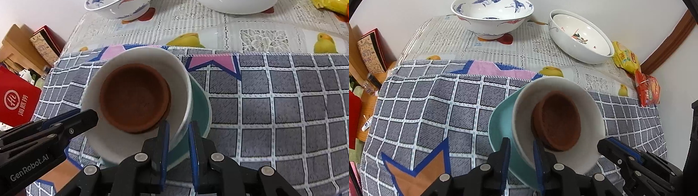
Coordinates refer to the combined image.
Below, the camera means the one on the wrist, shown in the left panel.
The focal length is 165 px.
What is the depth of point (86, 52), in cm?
32.2
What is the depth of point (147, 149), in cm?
8.4
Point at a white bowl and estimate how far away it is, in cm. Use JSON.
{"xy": [137, 59], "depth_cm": 17.9}
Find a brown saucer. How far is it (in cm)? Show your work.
Position in the image: (134, 99)
Edge pixels: (109, 123), (160, 73)
Apparent span = √((160 - 109)² + (123 - 73)²) = 71 px
Real span ≈ 7.2 cm
Distance from the camera = focal length × real span / apparent span = 165 × 7.2 / 71 = 16.7 cm
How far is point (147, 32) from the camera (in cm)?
29.8
